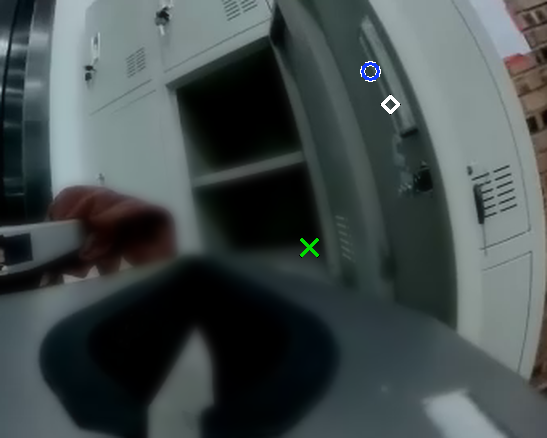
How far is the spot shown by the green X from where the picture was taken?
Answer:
About 63.2 centimetres
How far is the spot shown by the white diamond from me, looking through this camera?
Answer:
About 17.0 centimetres
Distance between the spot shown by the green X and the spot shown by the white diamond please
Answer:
About 48.5 centimetres
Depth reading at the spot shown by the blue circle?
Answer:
About 17.6 centimetres
